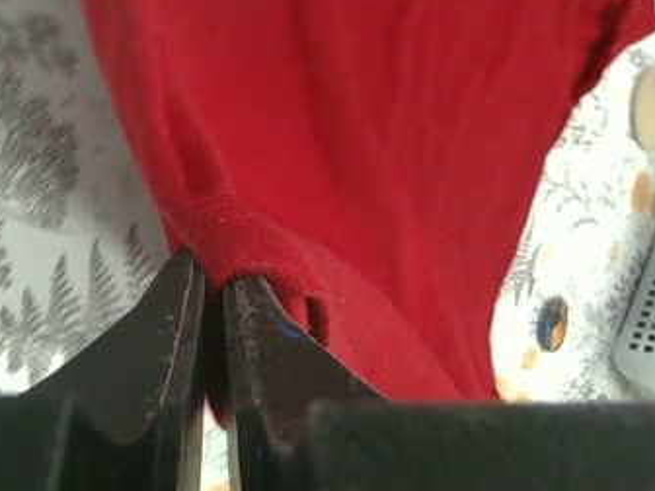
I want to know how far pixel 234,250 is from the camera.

Approximately 13.3 cm.

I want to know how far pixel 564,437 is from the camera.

Approximately 3.6 cm.

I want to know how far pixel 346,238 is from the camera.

Approximately 41.4 cm.

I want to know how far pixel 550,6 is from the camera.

Approximately 54.2 cm.

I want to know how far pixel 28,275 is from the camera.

Approximately 31.1 cm.

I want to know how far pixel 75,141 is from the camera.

Approximately 31.6 cm.

